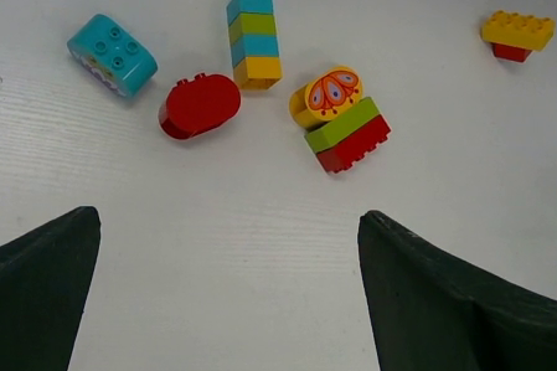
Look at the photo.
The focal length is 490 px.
- If a laser dot intended for the cyan brick at x=113, y=53 fell on the red oval brick at x=201, y=106, would the dot be off to the left or right of where it should be?
= right
- Pushing the cyan brick at x=113, y=53 from its right side in the image, would it travel toward the edge or the middle of the photo?
= the edge
- After turning this image a quarter turn counterclockwise, is the yellow printed brick at x=331, y=92 above or below the red oval brick at x=201, y=106?
= above
